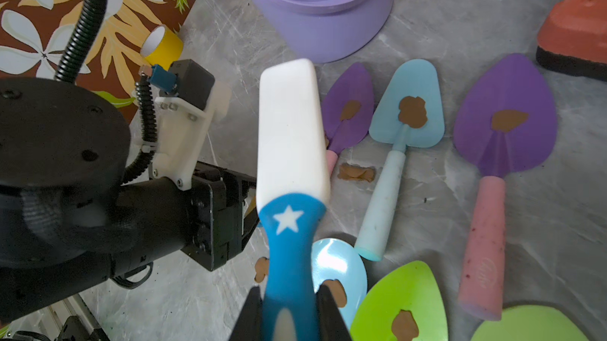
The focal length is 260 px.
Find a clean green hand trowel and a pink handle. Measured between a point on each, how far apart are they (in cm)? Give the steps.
Clean green hand trowel: at (398, 330), depth ≈ 21.3 cm
Pink handle: at (482, 278), depth ≈ 17.7 cm
Difference in the image plane ≈ 7.1 cm
Depth difference = 21.3 − 17.7 = 3.6 cm
Distance = √(difference in the image plane² + depth difference²) = √(7.1² + 3.6²) = 8.0 cm
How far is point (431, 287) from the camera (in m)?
0.20
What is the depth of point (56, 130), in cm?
10.6
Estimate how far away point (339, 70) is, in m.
0.35
